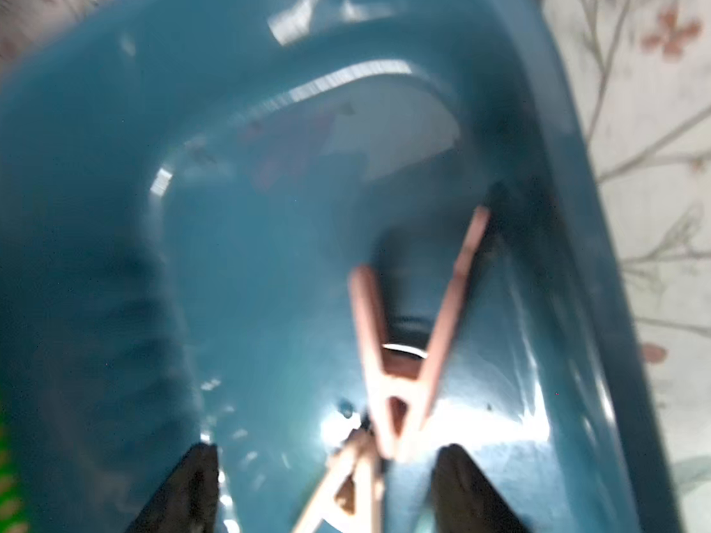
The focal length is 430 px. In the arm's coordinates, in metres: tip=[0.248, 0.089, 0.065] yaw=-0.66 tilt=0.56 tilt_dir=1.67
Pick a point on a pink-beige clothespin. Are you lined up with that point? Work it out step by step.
Pink-beige clothespin: at (398, 373)
Spot straight below the gripper: (381, 398)
Error right in the picture ~ 0.004 m
Error up in the picture ~ 0.007 m
Picture right, in the arm's axes = (cos(yaw), sin(yaw)) = (cos(-0.66), sin(-0.66)) = (0.790, -0.613)
Picture up, in the arm's axes = (-sin(yaw), cos(yaw)) = (0.613, 0.790)
Move = error right * picture right + error up * picture up = 0.004 * (0.790, -0.613) + 0.007 * (0.613, 0.790) = (0.007, 0.003) m
Target = tip + move = (0.248, 0.089) + (0.007, 0.003) = (0.255, 0.092) m
Length of the move = sqrt(0.007**2 + 0.003**2) = 0.008 m
Lined up (within 0.02 m)? 0.008 < 0.02, so yes
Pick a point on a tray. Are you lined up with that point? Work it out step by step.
Tray: at (82, 165)
Spot straight below the gripper: (381, 398)
Error right in the picture ~ -0.104 m
Error up in the picture ~ 0.065 m
Picture right, in the arm's axes = (cos(yaw), sin(yaw)) = (cos(-0.66), sin(-0.66)) = (0.790, -0.613)
Picture up, in the arm's axes = (-sin(yaw), cos(yaw)) = (0.613, 0.790)
Move = error right * picture right + error up * picture up = -0.104 * (0.790, -0.613) + 0.065 * (0.613, 0.790) = (-0.042, 0.115) m
Target = tip + move = (0.248, 0.089) + (-0.042, 0.115) = (0.206, 0.204) m
Length of the move = sqrt((-0.042)**2 + 0.115**2) = 0.122 m
Lined up (within 0.02 m)? 0.122 >= 0.02, so no
